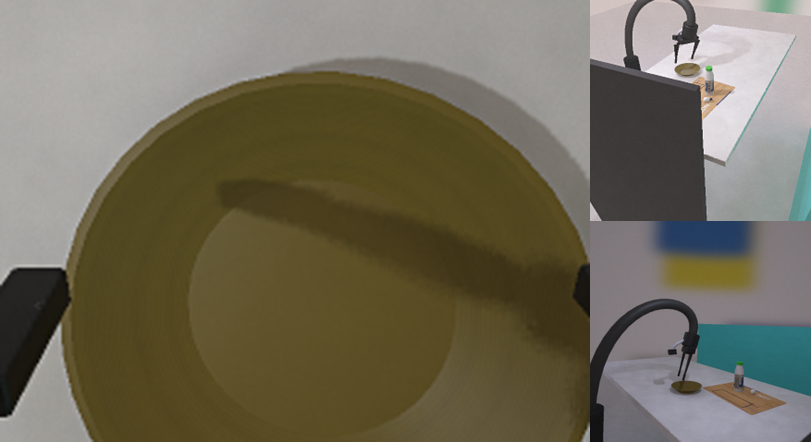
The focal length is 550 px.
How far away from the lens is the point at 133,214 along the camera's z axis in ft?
0.506

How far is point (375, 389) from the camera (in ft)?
0.582

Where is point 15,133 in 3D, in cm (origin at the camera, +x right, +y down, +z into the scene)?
(-8.9, -2.8, 16.8)

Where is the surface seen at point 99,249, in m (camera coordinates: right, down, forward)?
(-0.055, 0.007, 0.154)

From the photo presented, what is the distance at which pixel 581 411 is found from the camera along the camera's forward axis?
153 mm

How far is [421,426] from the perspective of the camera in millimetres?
176

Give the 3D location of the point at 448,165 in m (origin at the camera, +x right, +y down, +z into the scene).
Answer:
(0.040, -0.016, 0.147)

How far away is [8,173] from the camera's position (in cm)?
17.2

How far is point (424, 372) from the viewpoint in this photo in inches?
6.89

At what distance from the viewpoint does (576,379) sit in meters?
0.153

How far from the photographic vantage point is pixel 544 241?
146 millimetres

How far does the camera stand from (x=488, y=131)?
5.35 inches
